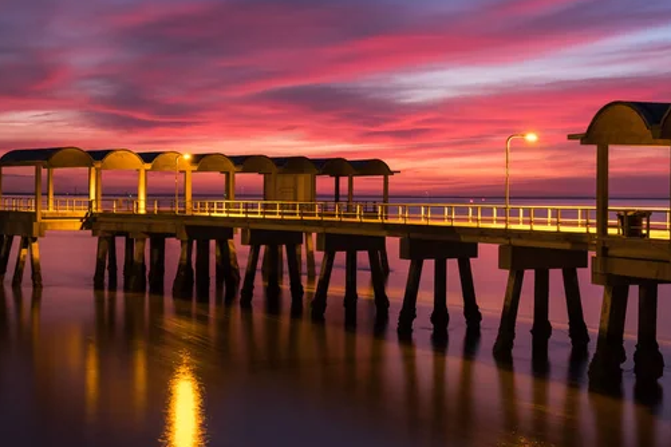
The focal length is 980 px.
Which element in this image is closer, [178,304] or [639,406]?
[639,406]

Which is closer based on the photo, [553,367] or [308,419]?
[308,419]

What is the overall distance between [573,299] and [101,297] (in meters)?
26.8

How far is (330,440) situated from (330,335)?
1522cm

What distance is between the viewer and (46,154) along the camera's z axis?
188 ft

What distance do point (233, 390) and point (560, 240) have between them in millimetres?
11421

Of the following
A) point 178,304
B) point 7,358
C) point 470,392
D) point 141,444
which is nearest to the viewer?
point 141,444

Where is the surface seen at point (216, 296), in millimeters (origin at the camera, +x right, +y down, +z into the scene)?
(-6442, 3944, 52897)

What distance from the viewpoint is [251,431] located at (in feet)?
83.6

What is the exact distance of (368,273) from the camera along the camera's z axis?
6930 centimetres

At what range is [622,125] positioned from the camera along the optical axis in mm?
28587

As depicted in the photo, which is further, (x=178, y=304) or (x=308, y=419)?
(x=178, y=304)

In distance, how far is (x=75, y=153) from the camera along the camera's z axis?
56833mm

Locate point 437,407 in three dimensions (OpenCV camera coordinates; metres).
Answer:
(2.88, 5.22, 27.93)

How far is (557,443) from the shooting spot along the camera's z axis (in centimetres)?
2428

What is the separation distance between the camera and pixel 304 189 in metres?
61.3

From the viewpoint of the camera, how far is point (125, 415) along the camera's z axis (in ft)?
88.3

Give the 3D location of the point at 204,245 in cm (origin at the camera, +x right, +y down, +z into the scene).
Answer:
(-732, 123, 5453)

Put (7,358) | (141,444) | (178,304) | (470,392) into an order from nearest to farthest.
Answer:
(141,444) → (470,392) → (7,358) → (178,304)

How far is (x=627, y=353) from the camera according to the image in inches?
1412

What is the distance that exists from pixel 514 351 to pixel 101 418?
1621 cm

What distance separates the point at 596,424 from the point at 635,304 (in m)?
28.3

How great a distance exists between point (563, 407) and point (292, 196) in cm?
3560
